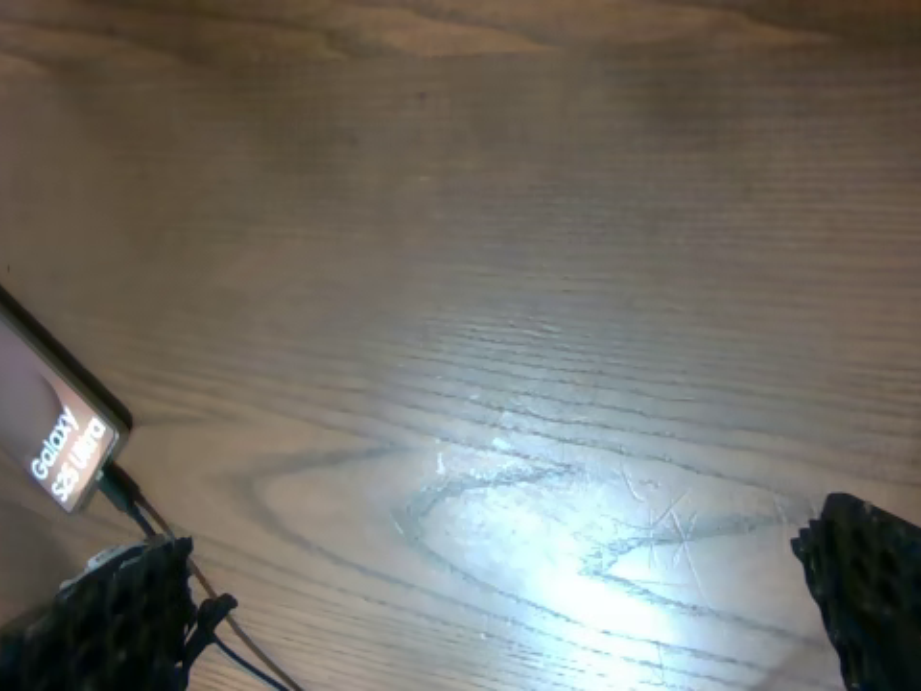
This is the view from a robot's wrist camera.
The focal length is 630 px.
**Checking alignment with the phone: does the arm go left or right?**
left

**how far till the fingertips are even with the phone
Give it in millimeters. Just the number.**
245

